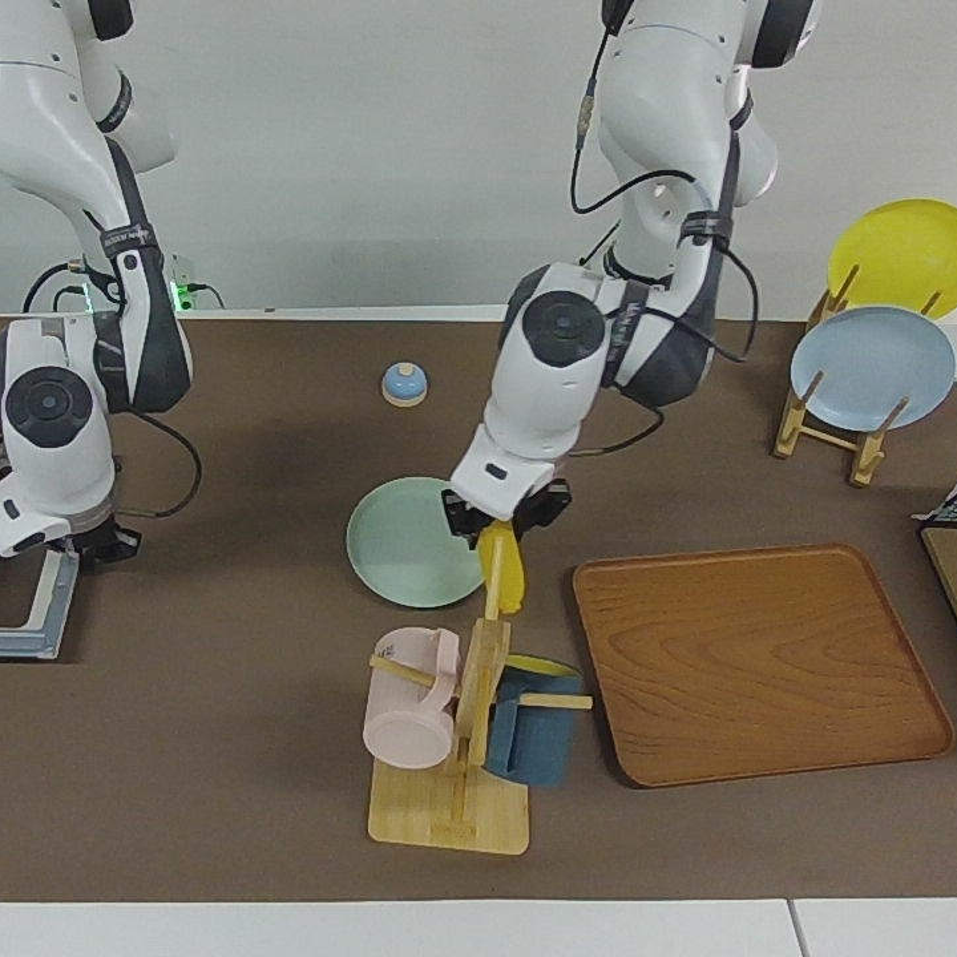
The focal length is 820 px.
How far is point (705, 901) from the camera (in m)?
0.787
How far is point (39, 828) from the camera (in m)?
0.820
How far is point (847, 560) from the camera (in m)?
1.012
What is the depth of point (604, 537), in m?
1.030
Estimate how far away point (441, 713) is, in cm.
68.1
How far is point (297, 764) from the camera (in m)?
0.861
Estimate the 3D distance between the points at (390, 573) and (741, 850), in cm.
46.6
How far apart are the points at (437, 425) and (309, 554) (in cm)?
26.6
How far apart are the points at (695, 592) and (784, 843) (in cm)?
28.1
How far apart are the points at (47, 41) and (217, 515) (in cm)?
54.6
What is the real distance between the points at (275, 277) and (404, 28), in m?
0.641
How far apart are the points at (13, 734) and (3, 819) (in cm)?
8.7
